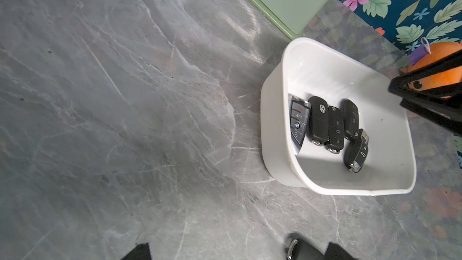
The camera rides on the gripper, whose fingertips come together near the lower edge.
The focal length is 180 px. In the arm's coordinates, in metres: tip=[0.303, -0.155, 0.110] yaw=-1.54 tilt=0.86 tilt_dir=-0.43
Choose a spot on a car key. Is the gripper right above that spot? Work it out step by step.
Car key: at (318, 124)
Where the gripper would land: (196, 230)
Error right in the image: about 0.158 m
Error up in the image: about 0.124 m
Image right, in the arm's axes = (cos(yaw), sin(yaw)) = (cos(-1.54), sin(-1.54)) = (0.031, -1.000)
Image up, in the arm's axes = (-sin(yaw), cos(yaw)) = (1.000, 0.031)
Move = error right * image right + error up * image up = 0.158 * (0.031, -1.000) + 0.124 * (1.000, 0.031) = (0.129, -0.154) m
Goal = tip + move = (0.303, -0.155) + (0.129, -0.154) = (0.432, -0.309) m
Distance to move = sqrt(0.129^2 + (-0.154)^2) = 0.201 m
Lined up (within 0.02 m)? 0.201 >= 0.02, so no
